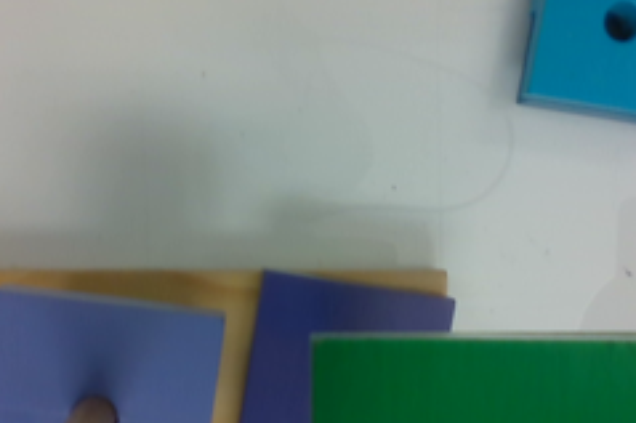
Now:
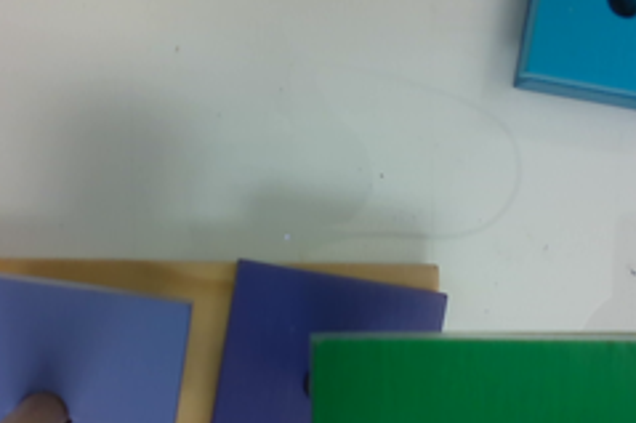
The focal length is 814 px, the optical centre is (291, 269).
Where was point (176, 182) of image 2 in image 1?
[204, 195]
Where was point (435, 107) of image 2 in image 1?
[443, 123]
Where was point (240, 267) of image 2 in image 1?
[265, 277]
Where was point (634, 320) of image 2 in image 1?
[629, 319]
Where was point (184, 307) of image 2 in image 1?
[217, 319]
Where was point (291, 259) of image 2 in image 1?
[310, 265]
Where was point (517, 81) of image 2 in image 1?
[520, 99]
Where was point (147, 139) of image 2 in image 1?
[177, 156]
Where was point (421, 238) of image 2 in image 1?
[431, 244]
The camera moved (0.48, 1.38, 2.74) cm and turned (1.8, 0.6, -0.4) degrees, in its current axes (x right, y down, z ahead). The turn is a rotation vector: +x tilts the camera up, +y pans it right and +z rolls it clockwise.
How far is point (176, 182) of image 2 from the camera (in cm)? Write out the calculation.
Same point in image 1: (204, 195)
Lens distortion: small
Without the rotation = (204, 195) rotated by (-1.8, -0.6, 0.4) degrees = (196, 220)
Shift in y = 220 - 182 = 38 px
Pixels from centre = 220 - 269 = -49 px
Depth = (focal length * move down - pixels from centre * move ahead) / shift = (814 * 1.38 - (-49) * 2.74) / 38 = (1123.32 - (-134.26)) / 38 = 1257.58 / 38 = 33.1 cm
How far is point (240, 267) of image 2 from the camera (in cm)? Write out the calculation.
Same point in image 1: (265, 277)
Lens distortion: small
Without the rotation = (265, 277) rotated by (-1.8, -0.6, 0.4) degrees = (256, 302)
Shift in y = 302 - 267 = 35 px
Pixels from centre = 302 - 269 = 33 px
Depth = (focal length * move down - pixels from centre * move ahead) / shift = (814 * 1.38 - 33 * 2.74) / 35 = (1123.32 - 90.42) / 35 = 1032.9 / 35 = 29.5 cm
